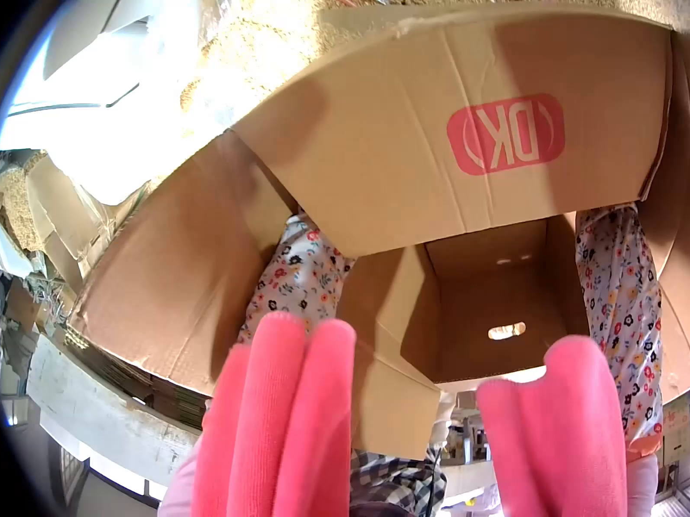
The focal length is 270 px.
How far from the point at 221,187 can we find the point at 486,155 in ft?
0.588

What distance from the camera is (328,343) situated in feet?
0.442

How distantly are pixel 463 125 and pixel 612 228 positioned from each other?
21.9 centimetres

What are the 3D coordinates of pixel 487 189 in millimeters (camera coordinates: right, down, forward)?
(93, -47, 154)

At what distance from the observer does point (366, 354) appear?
37.8 cm

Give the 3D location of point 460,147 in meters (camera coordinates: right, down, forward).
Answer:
(0.065, -0.065, 0.134)

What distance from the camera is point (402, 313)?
0.478 m

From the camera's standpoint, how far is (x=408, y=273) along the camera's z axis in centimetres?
51.6

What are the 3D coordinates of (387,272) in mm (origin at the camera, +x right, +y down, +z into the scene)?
(76, 24, 468)

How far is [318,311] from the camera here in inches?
10.44

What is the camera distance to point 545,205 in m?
0.147

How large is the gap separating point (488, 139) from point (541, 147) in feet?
0.118

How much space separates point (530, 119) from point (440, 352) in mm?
563

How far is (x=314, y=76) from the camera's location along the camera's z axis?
114 millimetres

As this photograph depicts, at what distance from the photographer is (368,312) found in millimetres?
413

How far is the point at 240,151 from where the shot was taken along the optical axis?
18.3cm
